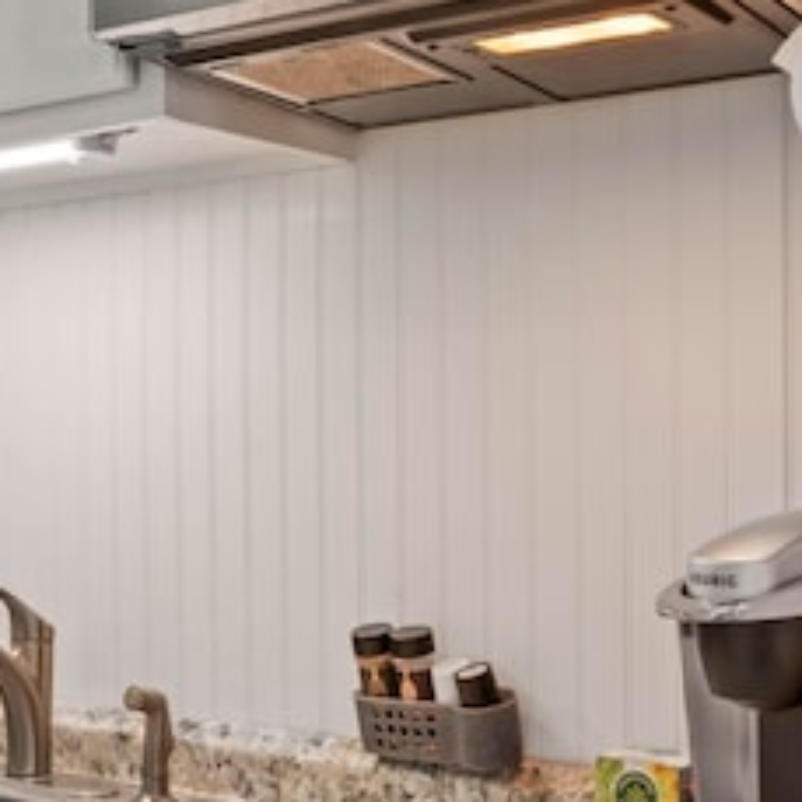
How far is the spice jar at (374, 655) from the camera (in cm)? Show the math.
Endpoints: (370, 621), (378, 697)
Real size ≈ 7.8 cm
Size in the image = √((378 − 370)² + (697 − 621)²) = 76 px
Focal length ≈ 1830 px
Distance from the camera = focal length × real size / size in the image = 1830 × 7.8 / 76 = 187.8 cm
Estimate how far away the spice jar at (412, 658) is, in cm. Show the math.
Endpoints: (413, 624), (412, 702)
Real size ≈ 7.9 cm
Size in the image = √((413 − 412)² + (702 − 624)²) = 78 px
Distance from the camera = focal length × real size / size in the image = 1830 × 7.9 / 78 = 185.3 cm
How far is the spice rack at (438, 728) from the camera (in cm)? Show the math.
Endpoints: (358, 736), (522, 733)
Real size ≈ 16.1 cm
Size in the image = √((522 − 358)² + (736 − 733)²) = 164 px
Distance from the camera = focal length × real size / size in the image = 1830 × 16.1 / 164 = 179.7 cm
